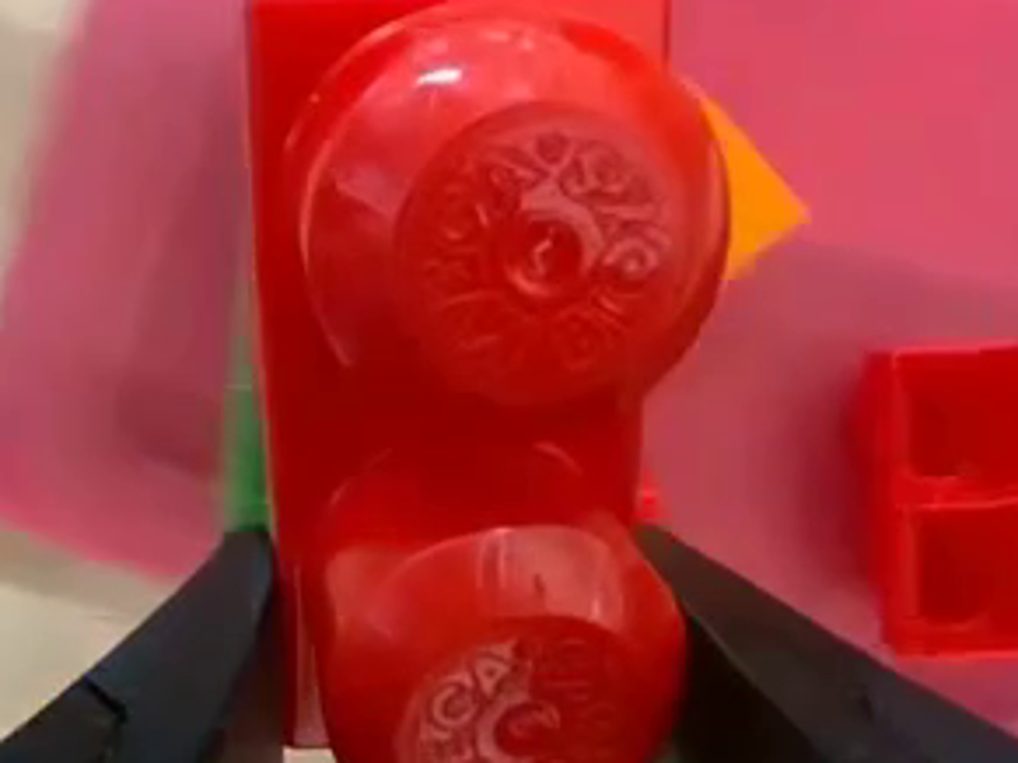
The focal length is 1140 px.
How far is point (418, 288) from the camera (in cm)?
7.6
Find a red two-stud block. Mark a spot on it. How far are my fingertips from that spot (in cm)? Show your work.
Where the fingertips would meet: pixel (468, 595), depth ≈ 10.9 cm
Red two-stud block: pixel (960, 404), depth ≈ 23.1 cm
Ahead = object depth - fingertip depth = 23.1 - 10.9 = 12.2 cm
Right of the fingertips ≈ 11.3 cm
Down from the fingertips ≈ -1.8 cm
Distance = √(ahead² + right² + down²) = √(12.2² + 11.3² + (-1.8)²) = 16.7 cm
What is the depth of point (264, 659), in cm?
8.3
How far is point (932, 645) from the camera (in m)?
0.228
